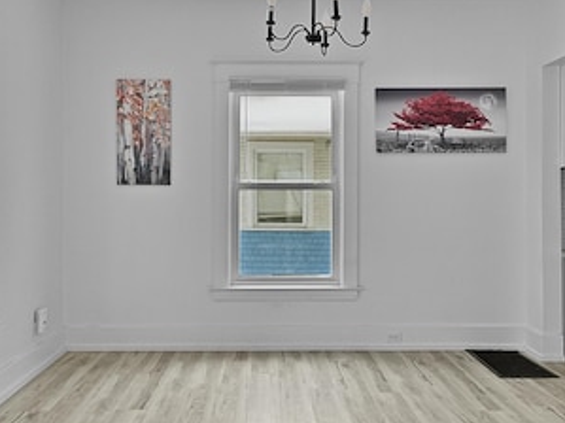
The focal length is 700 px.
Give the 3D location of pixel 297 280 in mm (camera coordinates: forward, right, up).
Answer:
(5489, 119, -537)

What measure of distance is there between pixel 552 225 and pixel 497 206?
443 millimetres

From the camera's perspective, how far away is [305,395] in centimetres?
425

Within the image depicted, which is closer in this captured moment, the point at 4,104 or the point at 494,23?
the point at 4,104

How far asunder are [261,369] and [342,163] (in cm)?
169

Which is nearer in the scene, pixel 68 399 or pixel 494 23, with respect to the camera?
pixel 68 399

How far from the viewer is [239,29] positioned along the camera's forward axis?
537cm

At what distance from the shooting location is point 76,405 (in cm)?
405

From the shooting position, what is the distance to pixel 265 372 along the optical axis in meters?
4.76

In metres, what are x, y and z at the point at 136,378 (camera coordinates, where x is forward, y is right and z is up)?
(4.62, -0.95, -1.09)

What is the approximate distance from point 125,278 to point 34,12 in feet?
6.75

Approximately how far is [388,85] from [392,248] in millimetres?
1269

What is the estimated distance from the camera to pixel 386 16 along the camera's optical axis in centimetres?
538

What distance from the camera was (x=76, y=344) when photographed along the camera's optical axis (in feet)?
17.7

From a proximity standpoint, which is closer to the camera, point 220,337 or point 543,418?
point 543,418

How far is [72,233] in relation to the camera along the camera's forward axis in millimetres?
5373

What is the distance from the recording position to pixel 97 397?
4194 mm

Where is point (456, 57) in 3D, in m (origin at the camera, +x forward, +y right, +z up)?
(5.40, 1.36, 1.21)

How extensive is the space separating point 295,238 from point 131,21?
212cm

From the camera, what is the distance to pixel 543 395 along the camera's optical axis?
14.1ft

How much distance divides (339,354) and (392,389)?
38.9 inches
